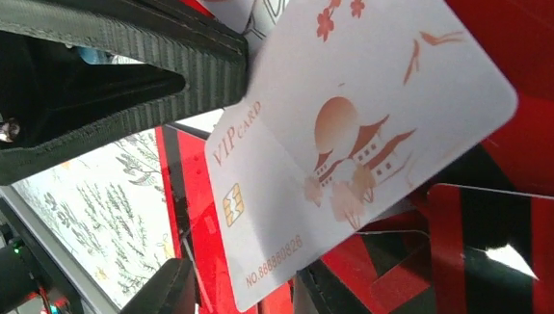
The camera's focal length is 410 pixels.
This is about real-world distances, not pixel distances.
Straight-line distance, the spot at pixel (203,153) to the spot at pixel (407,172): 8 centimetres.
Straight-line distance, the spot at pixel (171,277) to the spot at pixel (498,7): 7 centimetres.
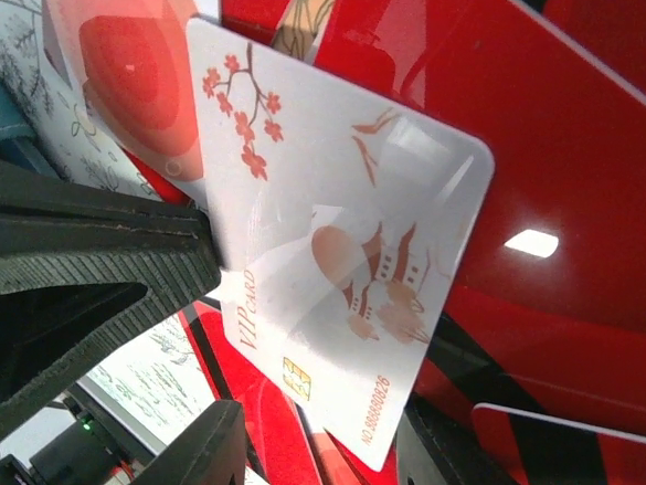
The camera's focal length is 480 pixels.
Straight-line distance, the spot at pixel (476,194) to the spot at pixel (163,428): 30 centimetres.
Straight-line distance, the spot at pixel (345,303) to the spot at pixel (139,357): 18 centimetres.
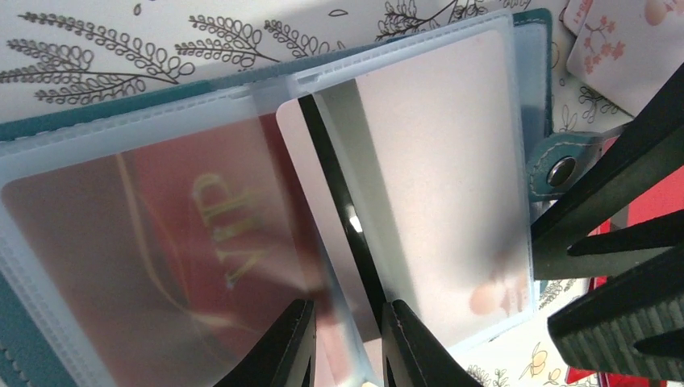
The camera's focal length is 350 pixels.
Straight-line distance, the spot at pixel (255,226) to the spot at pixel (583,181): 9 centimetres.
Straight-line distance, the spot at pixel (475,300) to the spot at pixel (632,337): 4 centimetres.
